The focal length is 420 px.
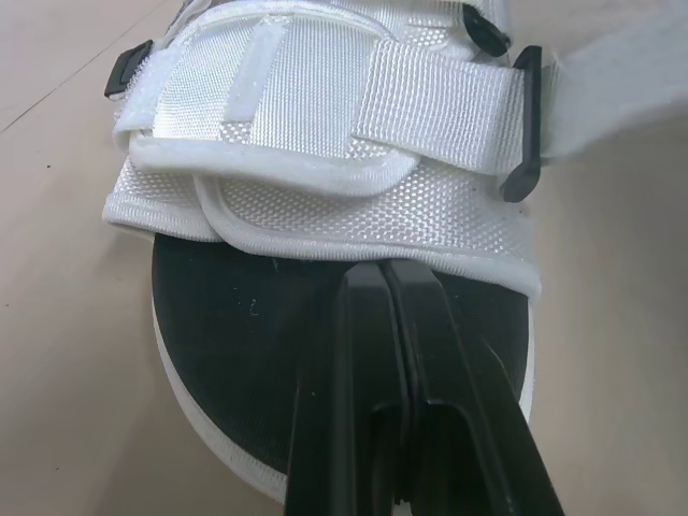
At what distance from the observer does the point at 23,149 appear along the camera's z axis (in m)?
0.20

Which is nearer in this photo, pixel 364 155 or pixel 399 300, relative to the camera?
pixel 399 300

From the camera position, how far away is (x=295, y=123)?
0.313 ft

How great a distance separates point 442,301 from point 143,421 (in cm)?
7.8

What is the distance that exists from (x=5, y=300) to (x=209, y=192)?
0.279ft

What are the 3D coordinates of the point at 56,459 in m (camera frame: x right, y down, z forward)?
(-0.068, 0.047, 0.098)

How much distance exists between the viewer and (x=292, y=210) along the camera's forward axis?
9.8 cm

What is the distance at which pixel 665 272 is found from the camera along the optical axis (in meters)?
0.12

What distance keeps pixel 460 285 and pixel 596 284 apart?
0.164ft

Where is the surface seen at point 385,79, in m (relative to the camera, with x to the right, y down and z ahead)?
(0.009, -0.042, 0.100)

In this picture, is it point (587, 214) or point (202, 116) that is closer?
point (202, 116)

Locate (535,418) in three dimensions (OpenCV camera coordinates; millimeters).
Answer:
(43, 37, 96)

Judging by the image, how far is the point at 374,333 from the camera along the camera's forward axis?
0.06 metres

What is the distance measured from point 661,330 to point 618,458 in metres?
0.04

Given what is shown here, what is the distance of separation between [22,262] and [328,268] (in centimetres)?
11.5

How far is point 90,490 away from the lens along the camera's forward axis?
3.64 inches

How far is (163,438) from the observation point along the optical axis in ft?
0.31

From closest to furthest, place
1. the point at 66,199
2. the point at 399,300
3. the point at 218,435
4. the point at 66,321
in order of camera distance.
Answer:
the point at 399,300
the point at 218,435
the point at 66,321
the point at 66,199

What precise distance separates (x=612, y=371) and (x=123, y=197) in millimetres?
132

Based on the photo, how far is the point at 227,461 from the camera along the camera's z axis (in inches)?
3.56

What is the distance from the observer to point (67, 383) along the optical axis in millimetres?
111

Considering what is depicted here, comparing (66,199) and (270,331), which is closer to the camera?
(270,331)

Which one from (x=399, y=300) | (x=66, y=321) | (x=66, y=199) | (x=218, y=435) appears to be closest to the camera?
(x=399, y=300)
